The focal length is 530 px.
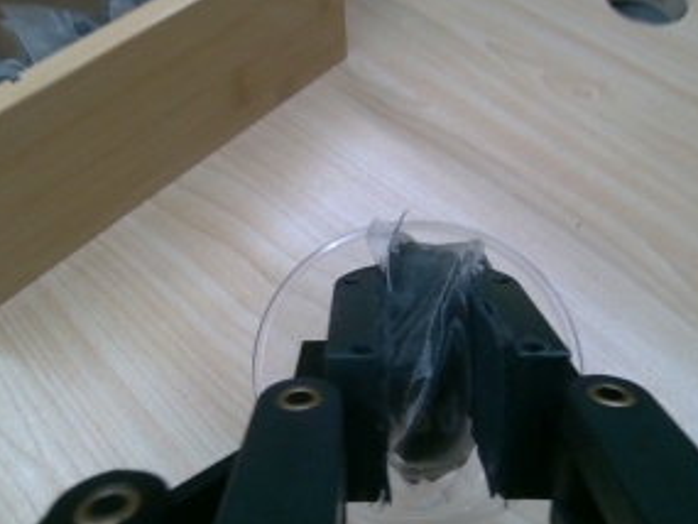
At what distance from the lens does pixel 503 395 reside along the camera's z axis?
75 mm

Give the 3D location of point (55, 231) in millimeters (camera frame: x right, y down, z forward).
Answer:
(-122, -13, 227)

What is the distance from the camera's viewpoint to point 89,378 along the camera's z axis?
0.212 metres

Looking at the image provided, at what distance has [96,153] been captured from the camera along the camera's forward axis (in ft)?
0.721

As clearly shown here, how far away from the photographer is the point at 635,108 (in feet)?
0.900

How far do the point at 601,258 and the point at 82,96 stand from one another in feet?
0.721

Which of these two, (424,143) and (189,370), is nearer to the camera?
(189,370)

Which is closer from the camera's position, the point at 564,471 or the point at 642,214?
the point at 564,471

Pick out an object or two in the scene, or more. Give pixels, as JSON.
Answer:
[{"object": "clear round plastic cup", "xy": [290, 299]}]

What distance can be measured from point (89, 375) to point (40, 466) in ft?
0.115

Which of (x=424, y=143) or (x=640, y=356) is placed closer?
(x=640, y=356)

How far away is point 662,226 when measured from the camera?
23.8cm

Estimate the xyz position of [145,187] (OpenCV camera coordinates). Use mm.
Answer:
(-93, -34, 249)

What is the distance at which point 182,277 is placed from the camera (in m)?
0.233

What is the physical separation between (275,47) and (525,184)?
0.445 feet

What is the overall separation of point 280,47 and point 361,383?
222 millimetres

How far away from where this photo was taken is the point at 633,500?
0.051 metres

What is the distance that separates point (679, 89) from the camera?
0.281 m
